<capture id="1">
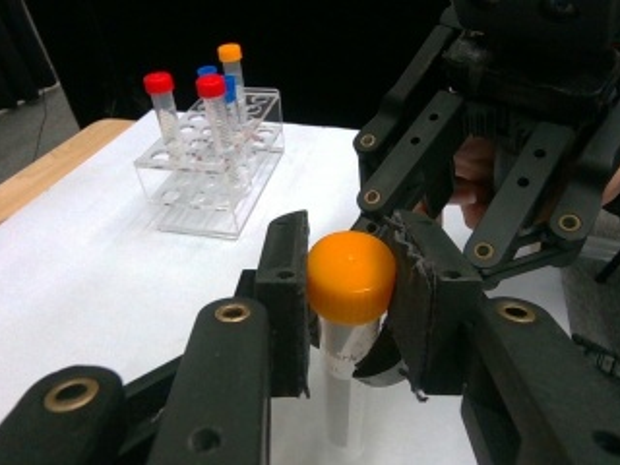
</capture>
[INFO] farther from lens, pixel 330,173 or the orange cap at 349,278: Pixel 330,173.
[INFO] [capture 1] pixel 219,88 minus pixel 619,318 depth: -75 centimetres.
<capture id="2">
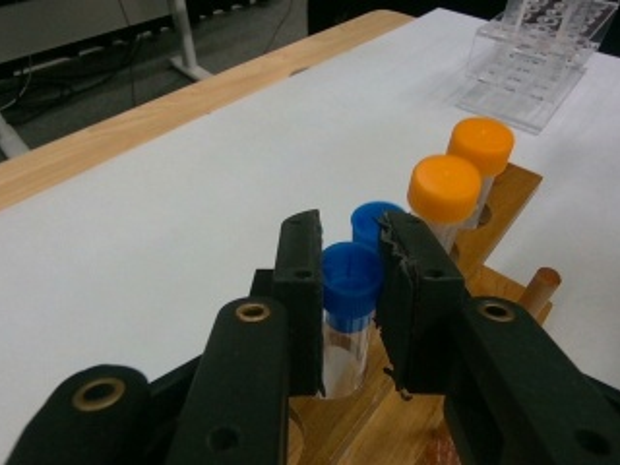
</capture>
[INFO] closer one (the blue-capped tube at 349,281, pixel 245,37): The blue-capped tube at 349,281.
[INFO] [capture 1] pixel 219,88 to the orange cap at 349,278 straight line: 27 centimetres.
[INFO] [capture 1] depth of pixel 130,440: 6 centimetres.
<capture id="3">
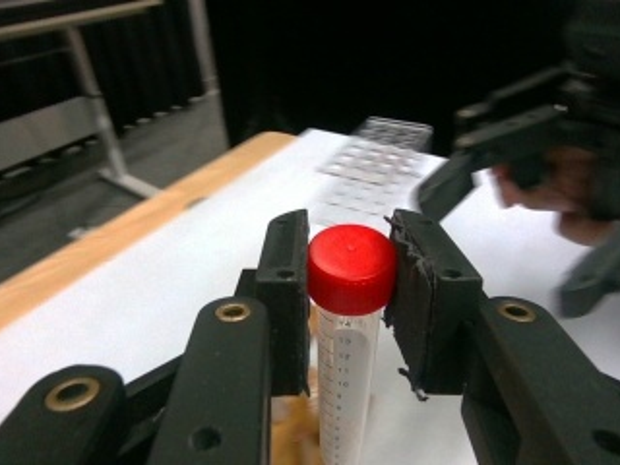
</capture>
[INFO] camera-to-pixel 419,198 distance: 21 centimetres.
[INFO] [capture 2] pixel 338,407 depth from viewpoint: 12 centimetres.
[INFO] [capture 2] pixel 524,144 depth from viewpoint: 36 centimetres.
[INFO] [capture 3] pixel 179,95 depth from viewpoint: 257 centimetres.
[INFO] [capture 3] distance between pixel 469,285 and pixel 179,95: 277 centimetres.
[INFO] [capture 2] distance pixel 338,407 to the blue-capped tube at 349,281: 5 centimetres.
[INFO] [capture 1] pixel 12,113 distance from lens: 215 centimetres.
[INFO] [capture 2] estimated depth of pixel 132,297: 25 centimetres.
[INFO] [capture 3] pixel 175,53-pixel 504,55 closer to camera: Pixel 504,55.
